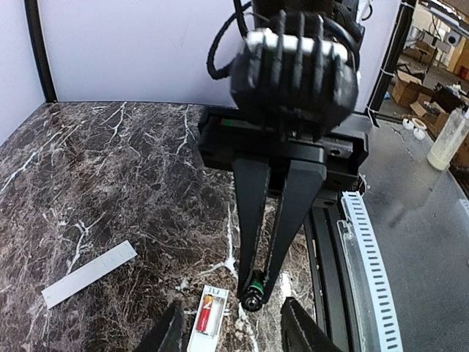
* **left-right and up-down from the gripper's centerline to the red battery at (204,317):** left by 3.0 centimeters / down by 15.4 centimeters
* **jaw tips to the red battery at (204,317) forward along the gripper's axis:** 10.0 centimeters
